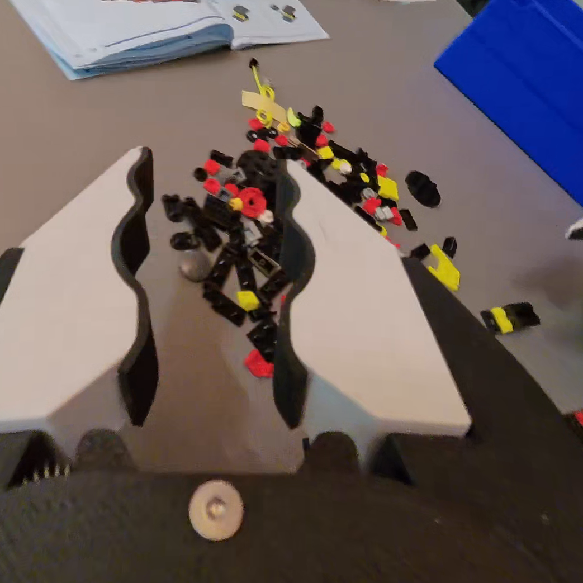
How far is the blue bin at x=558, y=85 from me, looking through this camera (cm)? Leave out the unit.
45.5
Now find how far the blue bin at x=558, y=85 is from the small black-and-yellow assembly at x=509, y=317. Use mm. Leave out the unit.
278
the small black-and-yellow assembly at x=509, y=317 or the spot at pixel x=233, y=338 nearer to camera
spot at pixel x=233, y=338
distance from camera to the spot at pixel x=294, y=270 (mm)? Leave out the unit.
113
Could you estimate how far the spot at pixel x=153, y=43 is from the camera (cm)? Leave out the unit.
23.0
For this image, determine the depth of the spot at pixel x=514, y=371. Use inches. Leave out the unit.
3.1
